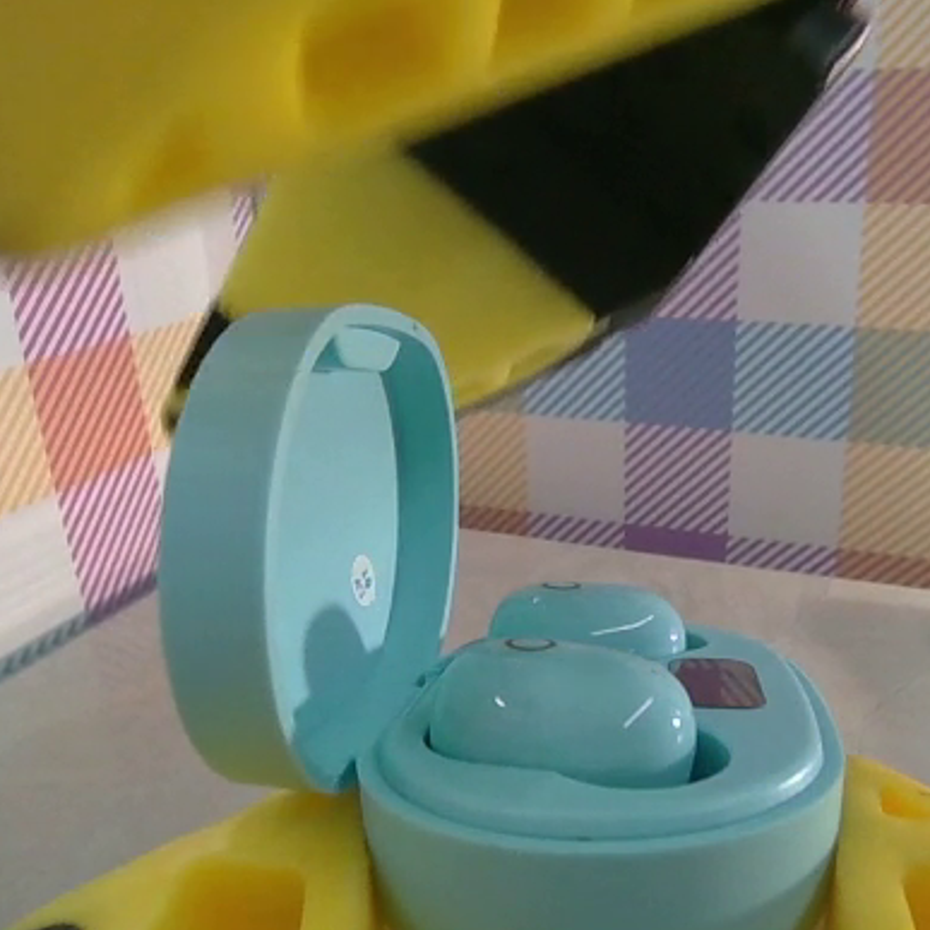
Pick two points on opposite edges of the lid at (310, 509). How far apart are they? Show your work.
Actual span ≈ 3.5 cm
Opposite edges: (293, 786), (323, 312)
Span in pixels = sqrt((323 - 293)^2 + (786 - 312)^2) = 475 px
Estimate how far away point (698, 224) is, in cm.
14.5
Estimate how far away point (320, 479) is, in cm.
8.6
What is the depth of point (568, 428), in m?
0.79
